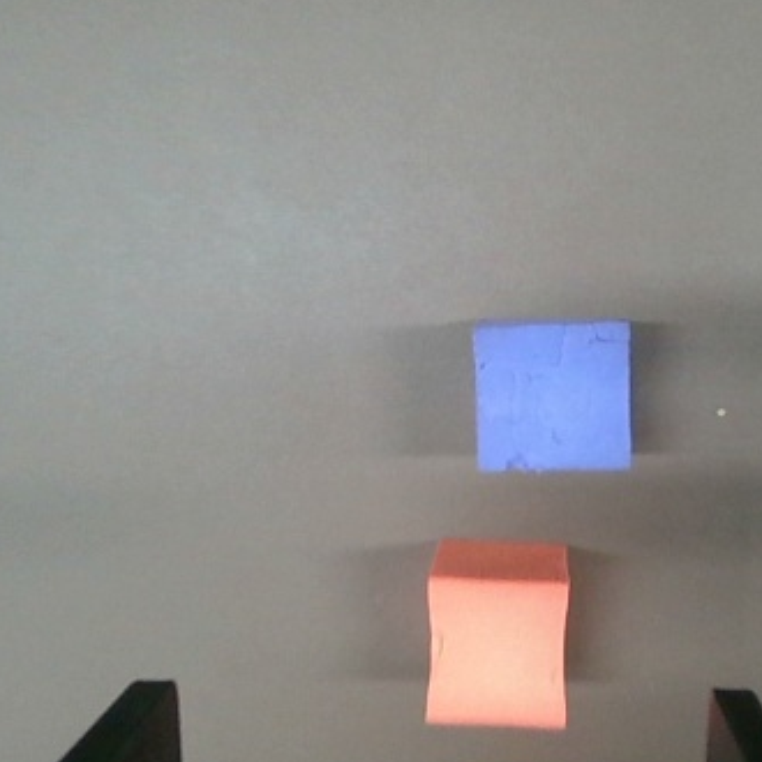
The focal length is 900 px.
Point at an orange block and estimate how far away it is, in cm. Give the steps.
Position in the image: (497, 592)
Edges: (494, 724), (500, 542)
Apparent size = sqrt((500 - 494)**2 + (724 - 542)**2) = 182 px
True size ~ 7.9 cm
Depth = focal length * true size / apparent size = 900 * 7.9 / 182 = 39.1 cm
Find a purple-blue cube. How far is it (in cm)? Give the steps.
Position in the image: (548, 379)
Edges: (477, 398), (630, 395)
Apparent size = sqrt((630 - 477)**2 + (398 - 395)**2) = 153 px
True size ~ 6.0 cm
Depth = focal length * true size / apparent size = 900 * 6.0 / 153 = 35.3 cm
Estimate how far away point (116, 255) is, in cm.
40.6
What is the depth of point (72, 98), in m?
0.397
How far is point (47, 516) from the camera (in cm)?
42.1
